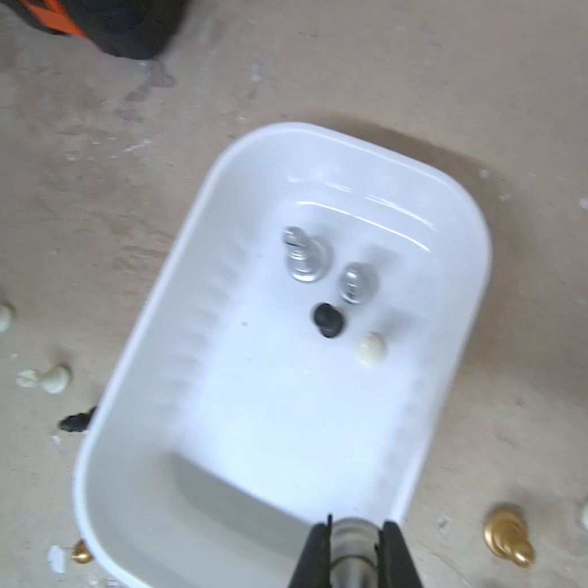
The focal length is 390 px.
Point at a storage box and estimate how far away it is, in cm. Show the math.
Location: (147, 364)
Edge pixels: (138, 318), (428, 451)
Span in the image = sqrt((428 - 138)**2 + (451 - 318)**2) = 319 px
Real span ~ 16.5 cm
Depth = focal length * real span / span in the image = 390 * 16.5 / 319 = 20.2 cm
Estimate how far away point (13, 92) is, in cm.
32.0
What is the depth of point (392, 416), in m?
0.251
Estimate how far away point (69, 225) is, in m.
0.296
